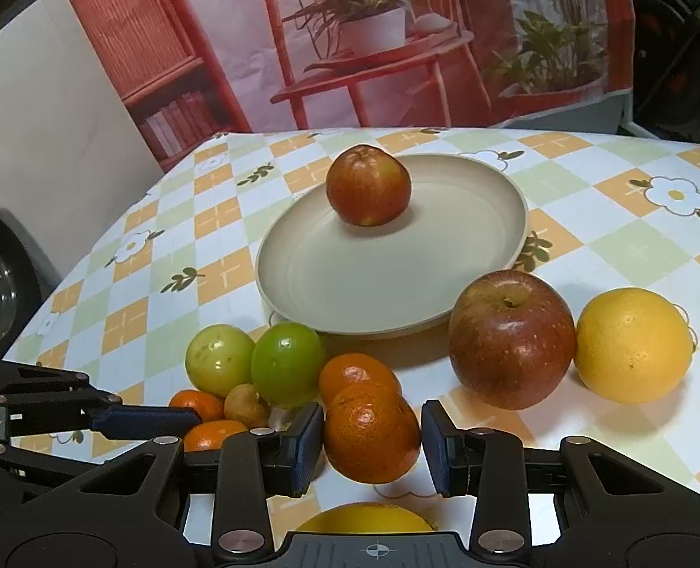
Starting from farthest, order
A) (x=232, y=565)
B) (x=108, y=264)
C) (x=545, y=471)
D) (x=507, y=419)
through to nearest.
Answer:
(x=108, y=264) → (x=507, y=419) → (x=545, y=471) → (x=232, y=565)

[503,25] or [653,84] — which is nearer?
[503,25]

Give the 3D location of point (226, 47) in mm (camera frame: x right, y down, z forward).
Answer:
(-249, -472, 764)

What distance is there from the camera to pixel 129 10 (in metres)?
0.652

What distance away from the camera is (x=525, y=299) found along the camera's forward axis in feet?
0.622

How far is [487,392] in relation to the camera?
0.191 metres

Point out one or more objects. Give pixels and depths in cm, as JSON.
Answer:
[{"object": "mandarin", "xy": [372, 434], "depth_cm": 12.7}, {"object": "plate", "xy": [298, 274], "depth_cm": 33.7}]

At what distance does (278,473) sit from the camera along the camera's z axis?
3.67 inches

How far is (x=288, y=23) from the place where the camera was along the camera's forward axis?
0.767m

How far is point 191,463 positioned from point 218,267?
32.3 cm

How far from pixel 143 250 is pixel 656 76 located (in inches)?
52.81

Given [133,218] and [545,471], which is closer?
[545,471]

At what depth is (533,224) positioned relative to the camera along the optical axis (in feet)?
1.006

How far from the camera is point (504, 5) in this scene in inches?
32.30

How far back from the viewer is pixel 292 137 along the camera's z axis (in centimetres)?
57.3

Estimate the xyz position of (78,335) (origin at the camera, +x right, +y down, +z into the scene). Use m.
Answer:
(-0.286, 0.049, 0.400)

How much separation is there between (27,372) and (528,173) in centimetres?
39.7

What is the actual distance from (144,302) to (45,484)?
28.7 centimetres
